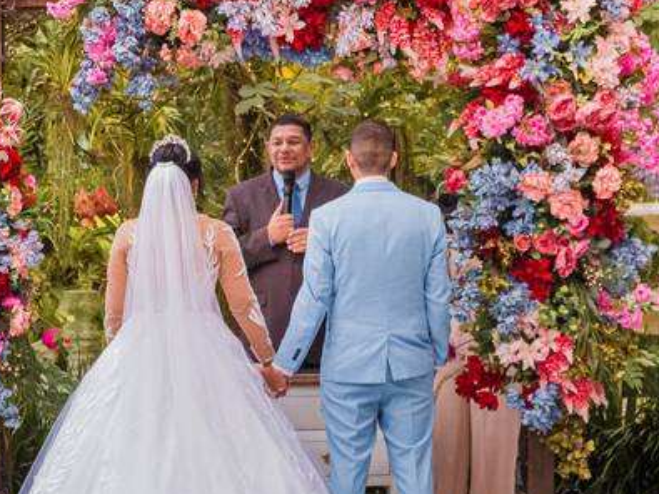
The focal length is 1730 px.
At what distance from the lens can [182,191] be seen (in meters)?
6.84

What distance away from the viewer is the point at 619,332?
25.0 feet

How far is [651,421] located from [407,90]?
109 inches

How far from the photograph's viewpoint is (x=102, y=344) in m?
11.0

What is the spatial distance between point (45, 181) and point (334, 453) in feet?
9.19

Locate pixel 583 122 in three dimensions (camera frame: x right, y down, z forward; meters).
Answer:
(1.07, -0.52, 7.37)

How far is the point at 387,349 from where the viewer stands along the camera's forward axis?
690 cm

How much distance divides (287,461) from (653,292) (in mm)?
1978

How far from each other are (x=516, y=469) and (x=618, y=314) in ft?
3.92

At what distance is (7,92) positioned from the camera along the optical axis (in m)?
11.2

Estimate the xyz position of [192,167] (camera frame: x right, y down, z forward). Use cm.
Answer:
(-56, -32, 704)

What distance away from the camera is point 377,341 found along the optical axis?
6905 millimetres

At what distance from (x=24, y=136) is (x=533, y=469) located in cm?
273

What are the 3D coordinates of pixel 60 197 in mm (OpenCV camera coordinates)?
(-1392, -255, 8882)

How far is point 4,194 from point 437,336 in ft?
6.48

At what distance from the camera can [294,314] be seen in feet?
23.2

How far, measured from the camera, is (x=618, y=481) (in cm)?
920

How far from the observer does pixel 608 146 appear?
7.41 m
